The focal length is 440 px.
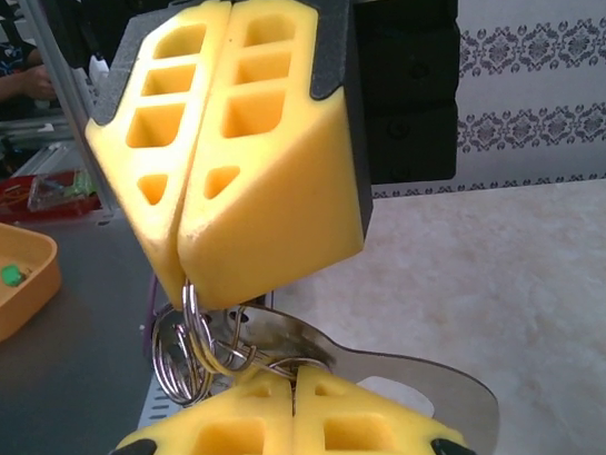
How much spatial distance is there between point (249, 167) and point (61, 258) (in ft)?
2.301

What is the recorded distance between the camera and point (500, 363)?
1.491 ft

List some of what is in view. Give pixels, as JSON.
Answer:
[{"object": "small wire split ring", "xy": [189, 299]}, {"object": "flat grey keyring", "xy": [427, 383]}]

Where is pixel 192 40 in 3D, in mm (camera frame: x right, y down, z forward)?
(-24, -41, 95)

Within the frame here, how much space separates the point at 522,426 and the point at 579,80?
567 mm

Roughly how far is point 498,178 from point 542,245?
0.742 ft

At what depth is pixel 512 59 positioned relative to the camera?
0.677m

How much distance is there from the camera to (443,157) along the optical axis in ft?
0.435

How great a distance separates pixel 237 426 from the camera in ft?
0.234

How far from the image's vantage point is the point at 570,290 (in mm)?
529

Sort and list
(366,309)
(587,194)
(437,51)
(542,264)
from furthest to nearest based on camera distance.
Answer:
(587,194), (542,264), (366,309), (437,51)

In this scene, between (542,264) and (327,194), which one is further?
(542,264)

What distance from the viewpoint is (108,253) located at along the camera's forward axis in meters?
0.665

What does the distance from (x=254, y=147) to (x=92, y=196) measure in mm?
806

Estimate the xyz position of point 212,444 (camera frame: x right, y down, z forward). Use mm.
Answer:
(-15, 36, 72)

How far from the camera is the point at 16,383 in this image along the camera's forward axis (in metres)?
0.479

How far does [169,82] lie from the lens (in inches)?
3.50

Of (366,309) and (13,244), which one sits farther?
(13,244)
